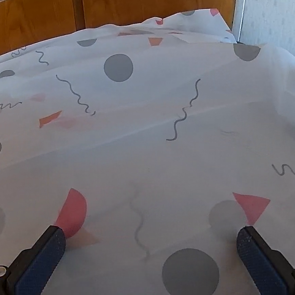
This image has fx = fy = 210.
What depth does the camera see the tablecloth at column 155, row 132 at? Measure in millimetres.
171 millimetres.
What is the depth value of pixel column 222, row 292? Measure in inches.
3.3 inches.
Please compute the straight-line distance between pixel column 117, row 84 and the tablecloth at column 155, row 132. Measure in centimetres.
7.8 centimetres.
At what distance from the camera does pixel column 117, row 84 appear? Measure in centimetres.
21.2 centimetres.
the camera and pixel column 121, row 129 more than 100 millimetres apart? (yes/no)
Yes.
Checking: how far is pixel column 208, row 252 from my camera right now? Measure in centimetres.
10.0 centimetres.
